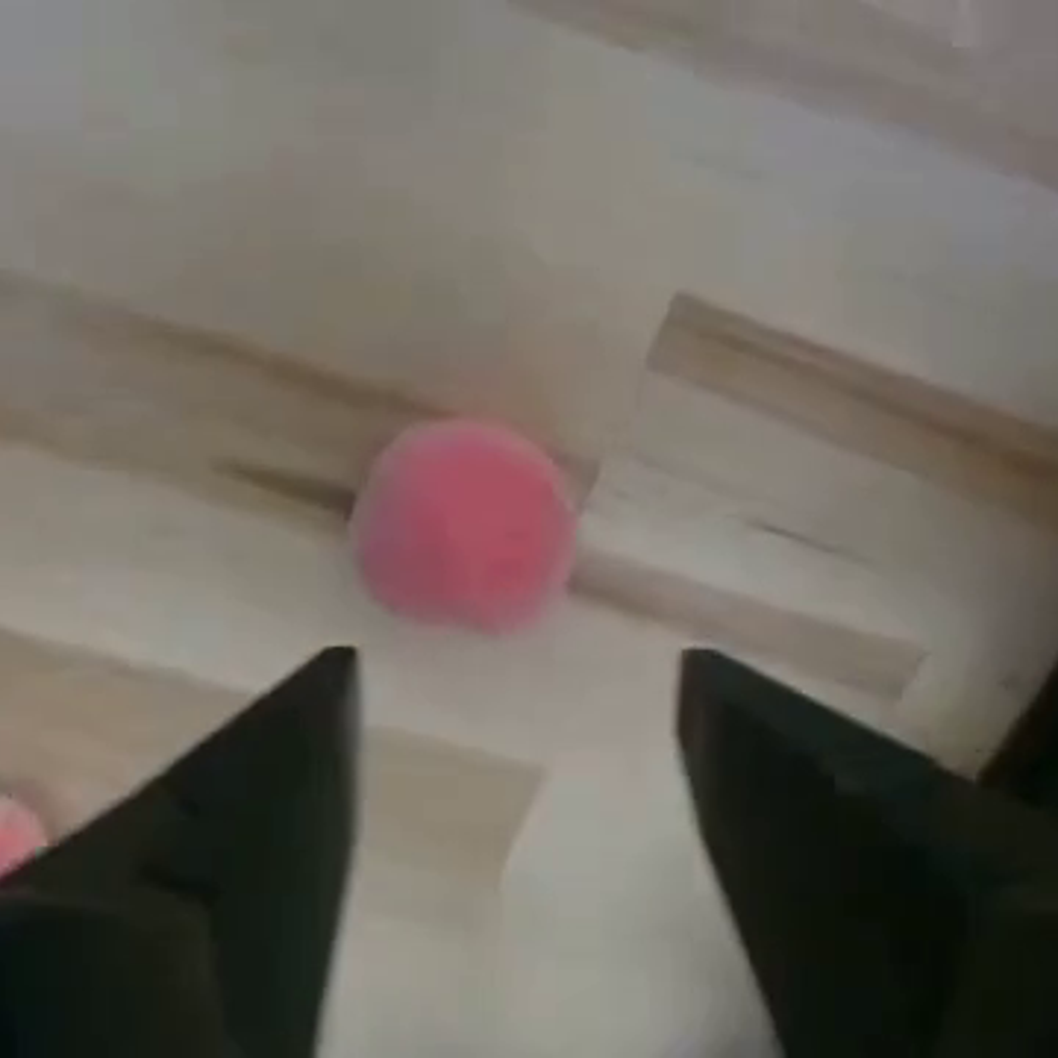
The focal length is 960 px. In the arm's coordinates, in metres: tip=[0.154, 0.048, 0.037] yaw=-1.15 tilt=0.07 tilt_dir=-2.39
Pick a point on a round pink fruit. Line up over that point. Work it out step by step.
Round pink fruit: pixel (465, 527)
Where the gripper would land: (525, 573)
Error right in the picture ~ -0.009 m
Error up in the picture ~ 0.007 m
Picture right, in the arm's axes = (cos(yaw), sin(yaw)) = (cos(-1.15), sin(-1.15)) = (0.408, -0.913)
Picture up, in the arm's axes = (-sin(yaw), cos(yaw)) = (0.913, 0.408)
Move = error right * picture right + error up * picture up = -0.009 * (0.408, -0.913) + 0.007 * (0.913, 0.408) = (0.003, 0.011) m
New position = tip + move = (0.154, 0.048) + (0.003, 0.011) = (0.157, 0.059) m
Distance to move = sqrt(0.003**2 + 0.011**2) = 0.011 m
Lined up to begin with (within 0.02 m)? 0.011 < 0.02, so yes
